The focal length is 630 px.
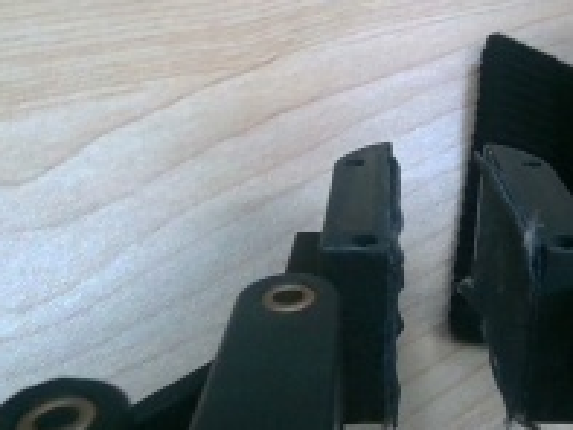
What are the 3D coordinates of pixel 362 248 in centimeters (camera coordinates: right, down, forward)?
(0.9, 0.4, 7.4)

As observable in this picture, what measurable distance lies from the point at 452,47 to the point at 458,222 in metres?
0.049

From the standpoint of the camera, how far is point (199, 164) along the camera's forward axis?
134 millimetres

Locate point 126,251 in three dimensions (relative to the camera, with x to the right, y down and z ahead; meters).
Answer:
(-0.030, 0.007, 0.126)

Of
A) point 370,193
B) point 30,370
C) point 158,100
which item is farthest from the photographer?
point 158,100

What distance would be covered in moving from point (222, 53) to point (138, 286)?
5.7cm

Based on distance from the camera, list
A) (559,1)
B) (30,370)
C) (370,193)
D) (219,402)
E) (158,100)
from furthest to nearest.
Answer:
(559,1)
(158,100)
(30,370)
(370,193)
(219,402)

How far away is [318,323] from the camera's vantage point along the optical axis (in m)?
0.067

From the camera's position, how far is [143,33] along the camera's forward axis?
0.146m

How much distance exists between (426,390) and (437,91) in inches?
2.76

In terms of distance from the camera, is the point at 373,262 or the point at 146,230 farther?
the point at 146,230

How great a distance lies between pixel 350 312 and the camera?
76 mm

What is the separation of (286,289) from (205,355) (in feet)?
0.166

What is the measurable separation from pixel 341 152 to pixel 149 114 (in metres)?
0.041

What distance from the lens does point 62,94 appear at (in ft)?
0.454

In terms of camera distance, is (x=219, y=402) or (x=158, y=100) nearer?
(x=219, y=402)

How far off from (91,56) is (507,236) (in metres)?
0.102

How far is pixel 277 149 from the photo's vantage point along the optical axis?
137 mm

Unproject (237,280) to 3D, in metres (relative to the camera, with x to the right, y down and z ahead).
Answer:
(-0.009, 0.012, 0.125)

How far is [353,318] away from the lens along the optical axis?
0.250 feet

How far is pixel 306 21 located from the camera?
15.2cm

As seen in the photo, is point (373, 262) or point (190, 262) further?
point (190, 262)

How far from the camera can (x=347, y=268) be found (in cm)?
7.5
